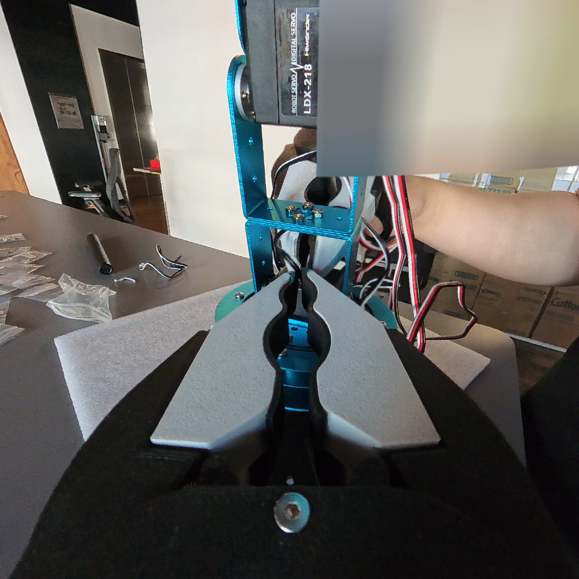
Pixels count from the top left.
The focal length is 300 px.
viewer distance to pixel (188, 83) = 2801 mm.
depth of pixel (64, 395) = 235 mm.
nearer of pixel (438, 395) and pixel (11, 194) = Pixel (438, 395).
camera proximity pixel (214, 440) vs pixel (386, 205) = Pixel (214, 440).
